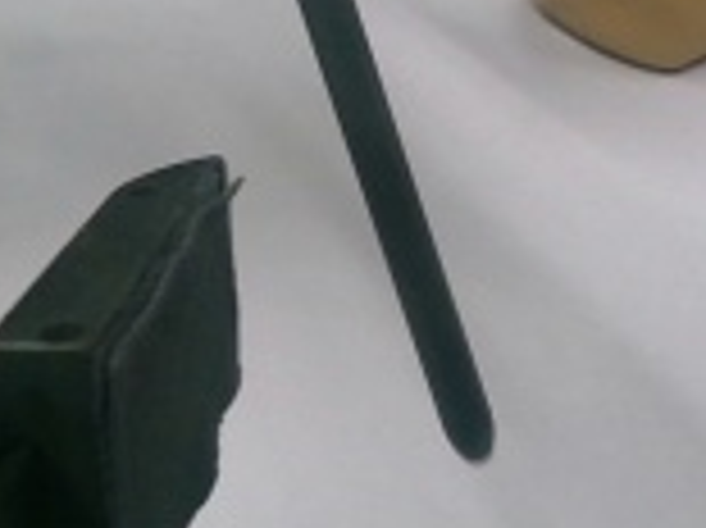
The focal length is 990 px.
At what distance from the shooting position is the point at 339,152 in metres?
0.278

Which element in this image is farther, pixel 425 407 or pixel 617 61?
pixel 617 61

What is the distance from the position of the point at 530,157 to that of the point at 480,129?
0.063 feet

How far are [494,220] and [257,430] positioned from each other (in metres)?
0.083

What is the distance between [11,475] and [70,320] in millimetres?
11

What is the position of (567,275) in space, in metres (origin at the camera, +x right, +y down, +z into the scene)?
(0.051, 0.003, 0.234)

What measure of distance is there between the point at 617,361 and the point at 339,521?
6.8cm

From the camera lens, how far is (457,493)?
0.630ft

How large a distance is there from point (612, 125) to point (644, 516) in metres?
0.129

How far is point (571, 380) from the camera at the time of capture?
0.689ft

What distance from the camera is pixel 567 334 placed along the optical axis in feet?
0.721

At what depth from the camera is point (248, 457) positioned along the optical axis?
0.665ft

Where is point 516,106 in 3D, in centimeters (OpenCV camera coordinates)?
(4.9, -4.7, 28.9)

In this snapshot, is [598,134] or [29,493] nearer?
[29,493]

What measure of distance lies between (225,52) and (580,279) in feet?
0.492

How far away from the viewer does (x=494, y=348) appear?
0.218 meters

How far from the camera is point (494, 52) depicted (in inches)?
12.28

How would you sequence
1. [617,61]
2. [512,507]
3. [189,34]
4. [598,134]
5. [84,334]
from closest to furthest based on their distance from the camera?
[84,334]
[512,507]
[598,134]
[617,61]
[189,34]

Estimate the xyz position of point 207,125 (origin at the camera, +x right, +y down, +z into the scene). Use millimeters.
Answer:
(-42, -41, 291)

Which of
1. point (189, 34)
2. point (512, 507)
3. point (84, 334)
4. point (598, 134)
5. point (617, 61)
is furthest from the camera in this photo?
point (189, 34)

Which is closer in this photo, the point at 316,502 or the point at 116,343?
the point at 116,343

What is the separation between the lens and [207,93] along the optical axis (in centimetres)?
30.6

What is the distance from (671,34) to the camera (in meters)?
0.286
